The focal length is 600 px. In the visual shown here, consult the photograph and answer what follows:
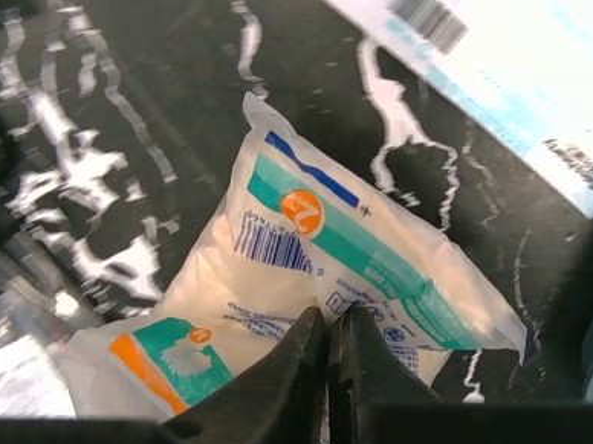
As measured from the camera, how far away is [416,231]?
145 millimetres

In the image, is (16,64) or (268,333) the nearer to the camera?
(268,333)

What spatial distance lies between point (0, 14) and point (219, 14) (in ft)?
0.211

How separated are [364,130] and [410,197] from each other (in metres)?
0.024

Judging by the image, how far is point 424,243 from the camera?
5.67 inches

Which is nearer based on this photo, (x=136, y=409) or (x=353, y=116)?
(x=136, y=409)

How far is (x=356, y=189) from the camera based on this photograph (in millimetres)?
146

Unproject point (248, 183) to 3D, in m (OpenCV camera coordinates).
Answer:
(-0.011, -0.009, 0.150)

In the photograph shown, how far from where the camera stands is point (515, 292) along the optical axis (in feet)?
0.594

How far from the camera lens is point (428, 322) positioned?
0.471 feet

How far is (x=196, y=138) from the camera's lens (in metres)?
0.184

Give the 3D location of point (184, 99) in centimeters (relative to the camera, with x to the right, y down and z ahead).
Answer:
(-3.2, -3.5, 18.1)

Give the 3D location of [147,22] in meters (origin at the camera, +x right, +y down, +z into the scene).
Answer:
(-0.041, -0.056, 0.175)

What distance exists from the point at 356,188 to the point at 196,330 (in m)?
0.054

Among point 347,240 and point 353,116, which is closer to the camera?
point 347,240

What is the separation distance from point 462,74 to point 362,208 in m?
0.047

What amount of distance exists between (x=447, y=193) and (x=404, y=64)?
0.039 m

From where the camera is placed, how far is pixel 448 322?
142 millimetres

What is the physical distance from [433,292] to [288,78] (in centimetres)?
7.4

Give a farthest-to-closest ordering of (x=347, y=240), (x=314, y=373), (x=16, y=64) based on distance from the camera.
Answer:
(x=16, y=64), (x=347, y=240), (x=314, y=373)

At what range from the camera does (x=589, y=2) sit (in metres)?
0.146

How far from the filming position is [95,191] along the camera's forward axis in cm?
19.7

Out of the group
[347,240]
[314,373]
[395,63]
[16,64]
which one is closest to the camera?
[314,373]
